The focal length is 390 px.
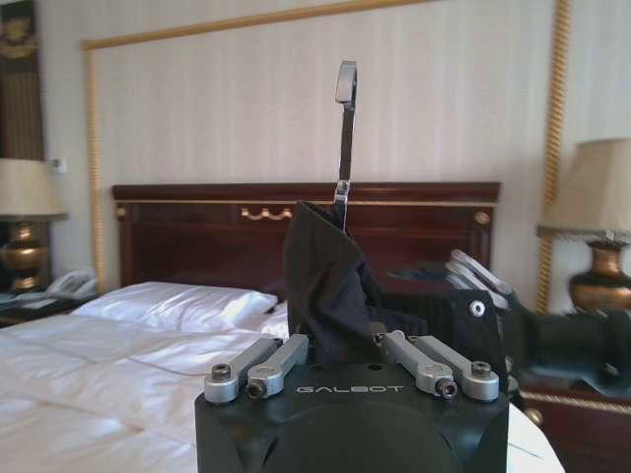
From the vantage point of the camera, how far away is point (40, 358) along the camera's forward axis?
1.114 meters

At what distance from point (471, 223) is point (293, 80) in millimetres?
1040

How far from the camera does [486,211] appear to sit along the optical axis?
1569 millimetres

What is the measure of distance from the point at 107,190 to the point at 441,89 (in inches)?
73.05

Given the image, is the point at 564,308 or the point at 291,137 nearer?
the point at 564,308

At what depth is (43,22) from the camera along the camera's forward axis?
2.250 meters

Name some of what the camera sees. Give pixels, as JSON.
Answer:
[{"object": "hanger", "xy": [346, 138]}]

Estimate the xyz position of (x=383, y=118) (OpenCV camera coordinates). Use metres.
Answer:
(0.287, -0.544, 1.719)

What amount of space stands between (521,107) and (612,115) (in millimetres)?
319

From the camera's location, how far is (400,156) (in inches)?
67.30

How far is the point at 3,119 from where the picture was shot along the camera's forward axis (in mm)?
2388

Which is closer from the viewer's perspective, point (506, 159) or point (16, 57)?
point (506, 159)

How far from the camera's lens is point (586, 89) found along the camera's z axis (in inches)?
58.23

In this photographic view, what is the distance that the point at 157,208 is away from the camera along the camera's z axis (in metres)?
2.058

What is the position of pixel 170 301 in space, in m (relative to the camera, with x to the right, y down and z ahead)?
(-0.656, 0.264, 1.717)

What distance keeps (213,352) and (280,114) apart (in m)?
1.193

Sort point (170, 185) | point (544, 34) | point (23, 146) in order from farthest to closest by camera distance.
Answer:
point (23, 146) > point (170, 185) > point (544, 34)

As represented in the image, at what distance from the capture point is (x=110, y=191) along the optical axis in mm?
2156
